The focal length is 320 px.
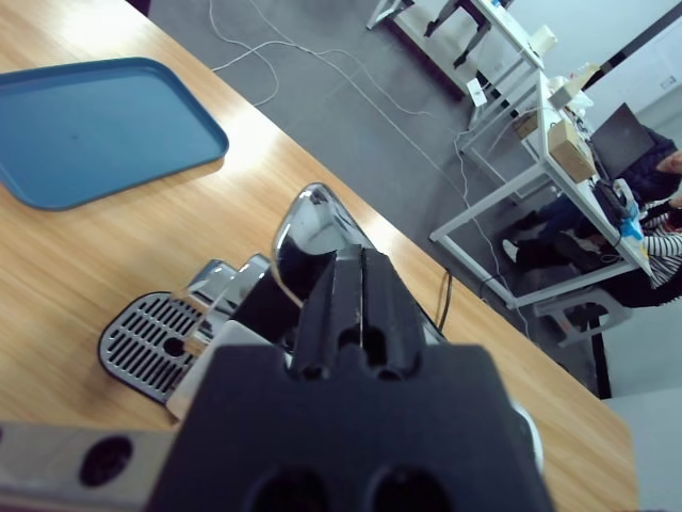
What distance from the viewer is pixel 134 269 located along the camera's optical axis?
1.010ft

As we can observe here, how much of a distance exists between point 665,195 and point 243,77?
2471 millimetres

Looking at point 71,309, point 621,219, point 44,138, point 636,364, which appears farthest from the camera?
point 636,364

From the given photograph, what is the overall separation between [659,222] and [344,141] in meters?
1.881

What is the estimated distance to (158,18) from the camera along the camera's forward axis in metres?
1.473

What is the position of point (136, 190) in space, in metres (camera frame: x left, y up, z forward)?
(0.230, 0.088, 0.341)

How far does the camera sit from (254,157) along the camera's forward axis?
0.450 metres

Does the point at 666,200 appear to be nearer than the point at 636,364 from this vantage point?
Yes

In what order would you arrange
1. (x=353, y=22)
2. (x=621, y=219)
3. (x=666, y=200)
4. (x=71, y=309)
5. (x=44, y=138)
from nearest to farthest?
(x=71, y=309) → (x=44, y=138) → (x=621, y=219) → (x=666, y=200) → (x=353, y=22)

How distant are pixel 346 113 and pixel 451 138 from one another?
1136mm

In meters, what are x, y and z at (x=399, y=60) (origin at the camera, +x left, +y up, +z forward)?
(-0.432, 1.855, 2.772)

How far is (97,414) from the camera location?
0.820 ft

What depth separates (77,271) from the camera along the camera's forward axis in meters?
0.281

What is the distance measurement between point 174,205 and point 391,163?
1.838 m

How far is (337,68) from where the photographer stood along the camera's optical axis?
215.2 centimetres

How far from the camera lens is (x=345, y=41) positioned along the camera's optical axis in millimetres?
2383

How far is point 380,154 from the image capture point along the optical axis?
2.002 metres

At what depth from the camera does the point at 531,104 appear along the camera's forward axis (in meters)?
3.187

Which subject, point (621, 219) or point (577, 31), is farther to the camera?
point (577, 31)

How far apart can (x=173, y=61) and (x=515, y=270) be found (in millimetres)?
2360

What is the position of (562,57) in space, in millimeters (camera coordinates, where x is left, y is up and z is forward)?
(-2176, 2199, 3183)

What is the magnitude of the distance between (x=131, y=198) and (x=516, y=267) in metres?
2.461

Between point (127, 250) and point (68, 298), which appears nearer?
point (68, 298)
